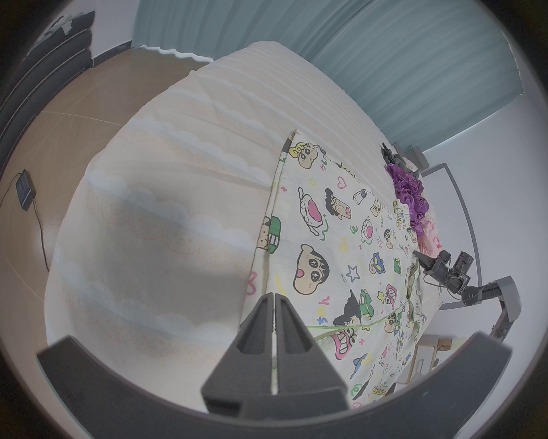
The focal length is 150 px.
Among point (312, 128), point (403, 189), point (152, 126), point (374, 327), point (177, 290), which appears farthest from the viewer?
point (403, 189)

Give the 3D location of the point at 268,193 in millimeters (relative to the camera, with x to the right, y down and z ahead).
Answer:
(-5, -27, 156)

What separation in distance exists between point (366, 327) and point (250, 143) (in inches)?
11.37

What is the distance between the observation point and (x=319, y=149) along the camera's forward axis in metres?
0.220

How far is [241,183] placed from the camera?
0.471ft

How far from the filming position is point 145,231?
8.8 cm

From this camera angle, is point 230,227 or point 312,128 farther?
point 312,128

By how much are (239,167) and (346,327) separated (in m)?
0.208

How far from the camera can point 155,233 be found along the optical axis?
0.301 ft

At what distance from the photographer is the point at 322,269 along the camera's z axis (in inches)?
5.78

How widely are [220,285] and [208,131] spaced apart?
0.518ft

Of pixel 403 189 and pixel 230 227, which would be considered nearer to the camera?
pixel 230 227

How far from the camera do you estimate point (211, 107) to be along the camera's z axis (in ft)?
0.513

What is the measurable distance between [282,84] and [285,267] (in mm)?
401

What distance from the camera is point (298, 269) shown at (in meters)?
0.133

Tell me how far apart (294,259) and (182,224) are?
0.102m

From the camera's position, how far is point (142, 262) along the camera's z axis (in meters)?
0.081

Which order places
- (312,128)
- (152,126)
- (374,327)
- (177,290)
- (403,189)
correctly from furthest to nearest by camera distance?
(403,189) > (312,128) > (374,327) > (152,126) > (177,290)

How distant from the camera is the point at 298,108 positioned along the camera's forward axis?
270 mm

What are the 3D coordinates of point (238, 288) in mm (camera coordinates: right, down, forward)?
(-28, 56, 111)

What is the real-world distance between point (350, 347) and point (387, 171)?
0.629m

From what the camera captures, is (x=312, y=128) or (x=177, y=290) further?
(x=312, y=128)

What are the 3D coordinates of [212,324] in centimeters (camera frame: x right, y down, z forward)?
(-4.5, 7.8, 9.1)
